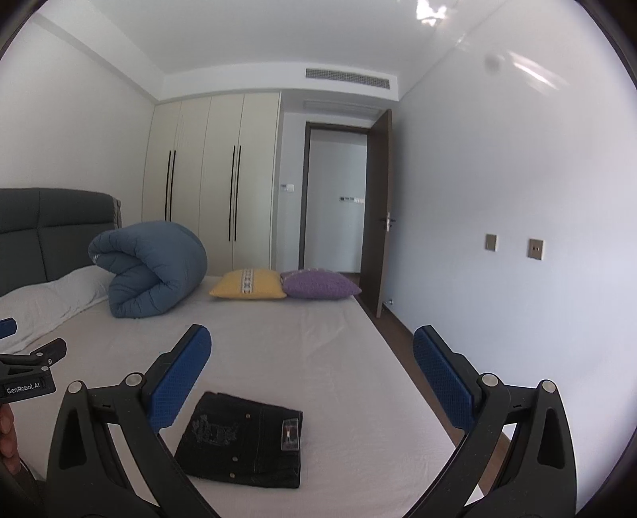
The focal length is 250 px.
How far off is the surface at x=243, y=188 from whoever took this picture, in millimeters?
about 2378 millimeters
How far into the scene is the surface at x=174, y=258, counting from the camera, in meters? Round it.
about 1.10 meters
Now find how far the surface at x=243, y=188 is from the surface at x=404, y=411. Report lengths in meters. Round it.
about 2.35 meters
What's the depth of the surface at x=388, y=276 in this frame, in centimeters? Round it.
about 225 centimeters
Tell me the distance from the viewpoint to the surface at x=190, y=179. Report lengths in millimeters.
about 2352 millimeters
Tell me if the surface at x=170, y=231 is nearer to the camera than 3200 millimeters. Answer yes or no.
yes
